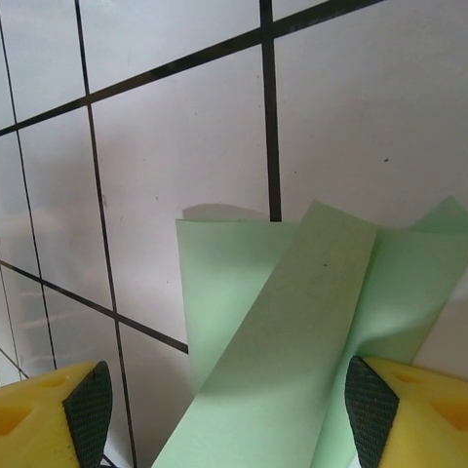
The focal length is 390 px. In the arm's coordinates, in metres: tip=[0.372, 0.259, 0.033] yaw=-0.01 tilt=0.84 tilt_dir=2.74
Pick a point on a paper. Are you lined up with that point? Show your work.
Paper: at (254, 414)
Going straight down, the gripper lands at: (238, 375)
Offset right in the image ≈ 0.001 m
Offset up in the image ≈ -0.012 m
Image right, in the arm's axes = (cos(yaw), sin(yaw)) = (cos(-0.01), sin(-0.01)) = (1.000, -0.010)
Image up, in the arm's axes = (-sin(yaw), cos(yaw)) = (0.010, 1.000)
Move = offset right × image right + offset up × image up = 0.001 × (1.000, -0.010) + (-0.012) × (0.010, 1.000) = (0.001, -0.012) m
Goal = tip + move = (0.372, 0.259) + (0.001, -0.012) = (0.373, 0.247) m
Distance to move = √(0.001² + (-0.012)²) = 0.012 m
Lined up (within 0.02 m)? 0.012 < 0.02, so yes
